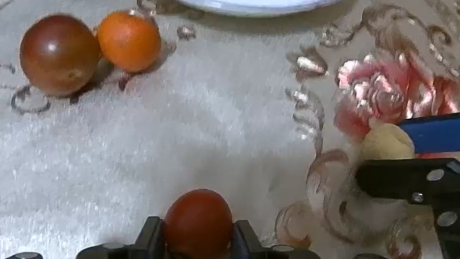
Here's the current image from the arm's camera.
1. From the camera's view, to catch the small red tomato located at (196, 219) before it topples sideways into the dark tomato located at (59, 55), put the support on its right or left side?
Left
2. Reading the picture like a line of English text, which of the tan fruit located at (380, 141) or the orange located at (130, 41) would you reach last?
The tan fruit
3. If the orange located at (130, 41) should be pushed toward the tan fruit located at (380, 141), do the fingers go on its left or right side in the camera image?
Left
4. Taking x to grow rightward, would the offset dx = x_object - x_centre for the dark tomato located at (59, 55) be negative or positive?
Negative
